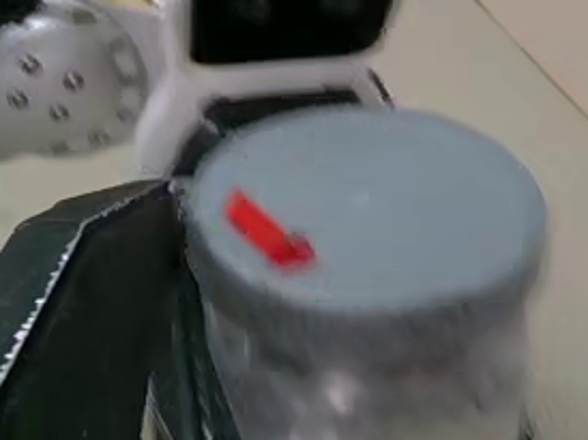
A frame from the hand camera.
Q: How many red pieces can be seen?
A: There is one red piece.
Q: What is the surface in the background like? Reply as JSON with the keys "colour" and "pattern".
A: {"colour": "beige", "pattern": "plain"}
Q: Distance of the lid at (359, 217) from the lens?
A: 0.102 metres
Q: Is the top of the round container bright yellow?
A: No, the top of the round container is grey.
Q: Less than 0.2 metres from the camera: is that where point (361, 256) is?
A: yes
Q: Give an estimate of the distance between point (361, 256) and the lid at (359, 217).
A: 0.006 metres
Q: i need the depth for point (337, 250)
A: 0.098 metres
